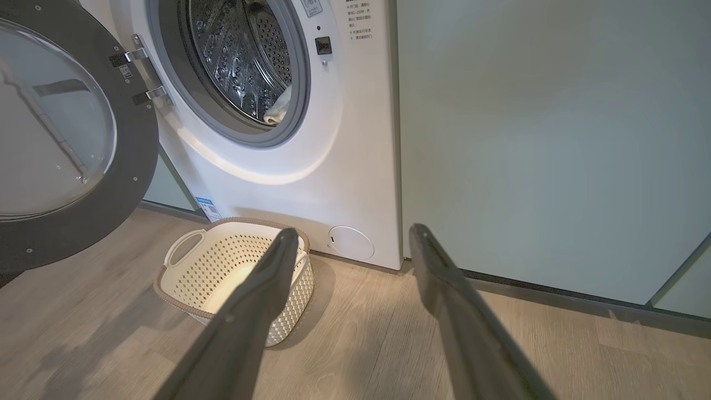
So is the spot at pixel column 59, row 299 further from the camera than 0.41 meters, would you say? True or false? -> true
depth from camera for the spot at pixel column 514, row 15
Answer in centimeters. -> 26.3 centimeters.
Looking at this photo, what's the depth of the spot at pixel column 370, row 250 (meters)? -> It's roughly 0.598 meters from the lens.
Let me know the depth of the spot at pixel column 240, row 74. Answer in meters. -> Somewhere near 0.651 meters.
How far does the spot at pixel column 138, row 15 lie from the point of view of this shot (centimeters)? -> It's about 45.2 centimeters away.
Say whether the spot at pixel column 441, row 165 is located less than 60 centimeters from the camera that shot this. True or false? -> true
